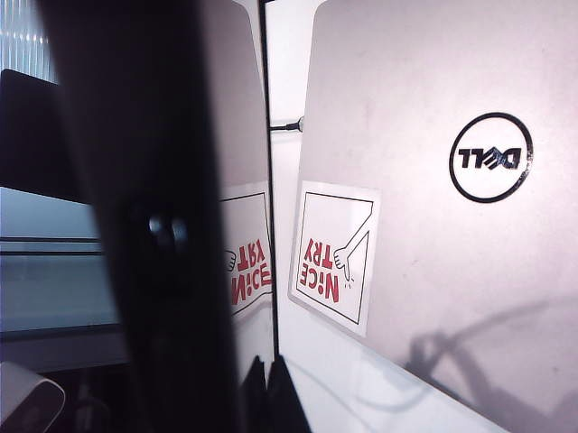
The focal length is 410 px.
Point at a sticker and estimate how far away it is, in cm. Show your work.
Location: (334, 253)
Opposite edges: (327, 316), (342, 186)
Size in pixels = √((342 - 327)² + (316 - 186)²) = 131 px
Actual size ≈ 9.0 cm
Depth = focal length × actual size / size in pixels = 410 × 9.0 / 131 = 28.2 cm
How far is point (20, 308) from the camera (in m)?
2.838
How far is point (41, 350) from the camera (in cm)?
270.6
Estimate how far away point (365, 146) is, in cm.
25.5
